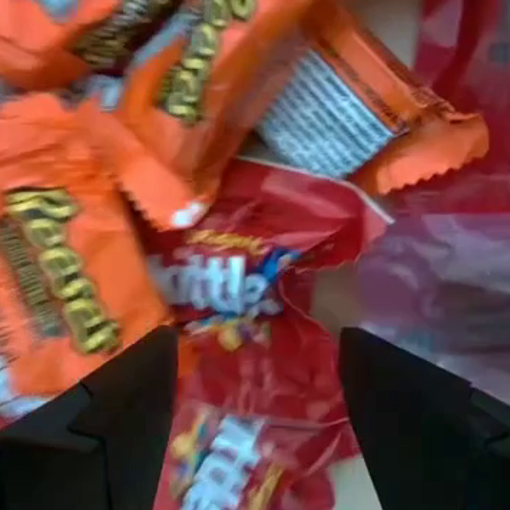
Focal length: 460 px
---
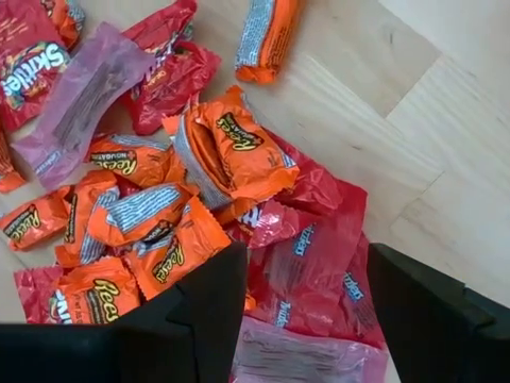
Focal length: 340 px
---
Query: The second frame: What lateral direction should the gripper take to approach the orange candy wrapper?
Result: left
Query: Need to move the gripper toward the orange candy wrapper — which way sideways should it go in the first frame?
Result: left
